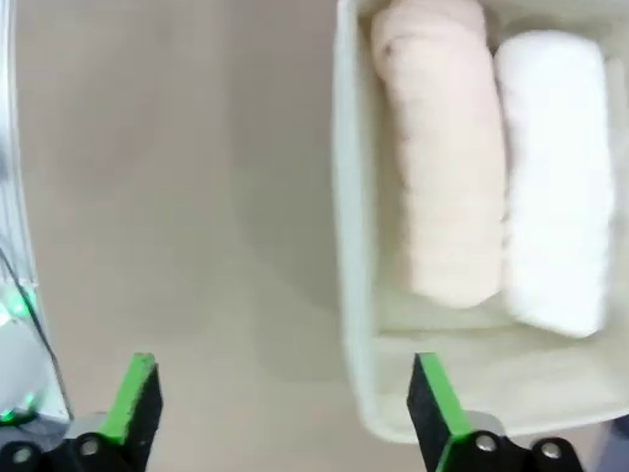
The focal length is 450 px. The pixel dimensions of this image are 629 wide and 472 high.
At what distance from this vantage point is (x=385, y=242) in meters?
0.352

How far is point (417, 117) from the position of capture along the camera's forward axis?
261mm

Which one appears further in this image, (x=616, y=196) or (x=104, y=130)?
(x=104, y=130)

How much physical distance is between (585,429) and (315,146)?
1.296 ft

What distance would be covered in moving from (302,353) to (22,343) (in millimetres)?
462

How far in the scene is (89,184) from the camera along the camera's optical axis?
368mm

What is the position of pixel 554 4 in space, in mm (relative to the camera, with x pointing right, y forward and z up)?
(154, 228, 148)

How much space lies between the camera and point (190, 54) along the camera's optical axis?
1.098 feet

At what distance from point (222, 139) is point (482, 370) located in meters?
0.272

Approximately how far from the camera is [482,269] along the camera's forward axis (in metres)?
0.290

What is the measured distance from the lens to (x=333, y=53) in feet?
1.069

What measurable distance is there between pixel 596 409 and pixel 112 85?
1.502ft

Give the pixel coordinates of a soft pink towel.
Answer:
[437, 147]

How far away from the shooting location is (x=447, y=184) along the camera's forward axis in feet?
0.880

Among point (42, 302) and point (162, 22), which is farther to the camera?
point (42, 302)

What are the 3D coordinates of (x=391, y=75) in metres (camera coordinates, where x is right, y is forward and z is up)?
(0.048, 0.263, 0.100)

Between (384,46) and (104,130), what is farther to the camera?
(104,130)

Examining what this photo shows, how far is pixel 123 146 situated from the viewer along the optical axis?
1.173ft

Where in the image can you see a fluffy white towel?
[558,180]
